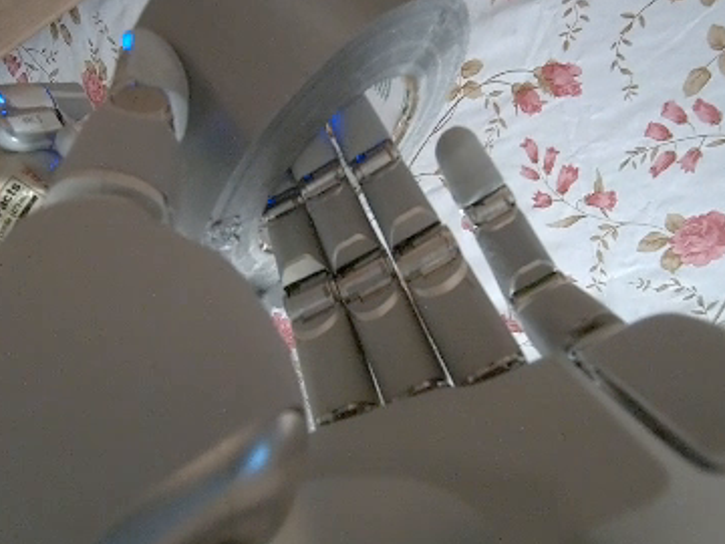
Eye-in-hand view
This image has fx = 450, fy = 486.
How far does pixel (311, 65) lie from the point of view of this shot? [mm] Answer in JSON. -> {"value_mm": 106}
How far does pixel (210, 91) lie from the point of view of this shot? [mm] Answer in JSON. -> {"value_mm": 109}
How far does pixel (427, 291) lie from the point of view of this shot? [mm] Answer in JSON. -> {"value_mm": 102}
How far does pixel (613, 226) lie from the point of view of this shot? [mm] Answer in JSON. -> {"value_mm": 400}
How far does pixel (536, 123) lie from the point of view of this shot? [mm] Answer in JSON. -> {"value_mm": 400}
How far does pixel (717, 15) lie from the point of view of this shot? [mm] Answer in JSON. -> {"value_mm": 350}
